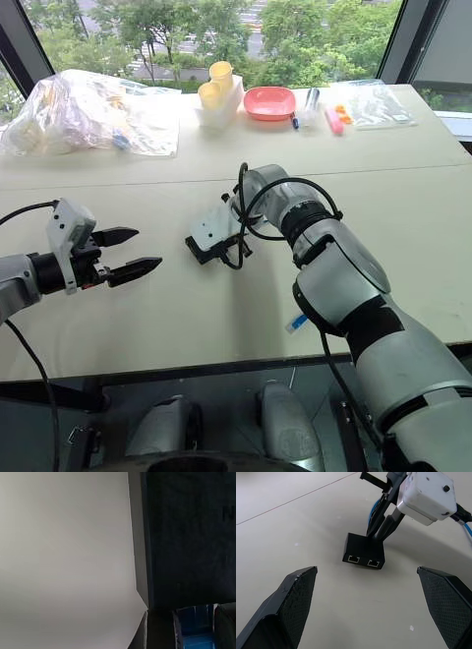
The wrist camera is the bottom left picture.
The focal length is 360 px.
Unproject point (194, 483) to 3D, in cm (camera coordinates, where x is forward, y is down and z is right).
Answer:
(7.3, -1.6, 1.6)

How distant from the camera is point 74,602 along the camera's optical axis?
9.8 cm

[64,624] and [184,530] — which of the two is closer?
[184,530]

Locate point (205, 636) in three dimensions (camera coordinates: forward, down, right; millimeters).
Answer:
(85, 19, 21)

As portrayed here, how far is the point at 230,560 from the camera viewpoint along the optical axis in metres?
0.078

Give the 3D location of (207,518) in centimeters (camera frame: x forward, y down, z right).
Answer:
(7.5, -0.9, 1.9)

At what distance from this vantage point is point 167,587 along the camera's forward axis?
0.256 feet

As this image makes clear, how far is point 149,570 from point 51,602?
3.3 centimetres

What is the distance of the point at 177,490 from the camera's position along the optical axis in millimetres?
73

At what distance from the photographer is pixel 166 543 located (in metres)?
0.075

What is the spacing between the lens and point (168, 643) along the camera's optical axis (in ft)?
0.228

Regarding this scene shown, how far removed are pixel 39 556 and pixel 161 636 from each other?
0.131 feet

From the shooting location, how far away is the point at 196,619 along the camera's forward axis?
0.085 meters

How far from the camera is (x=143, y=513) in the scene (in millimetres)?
74

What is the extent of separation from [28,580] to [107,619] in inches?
0.93

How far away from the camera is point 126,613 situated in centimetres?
9.9

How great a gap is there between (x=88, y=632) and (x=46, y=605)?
0.014 m

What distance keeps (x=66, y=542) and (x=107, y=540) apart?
0.034 feet
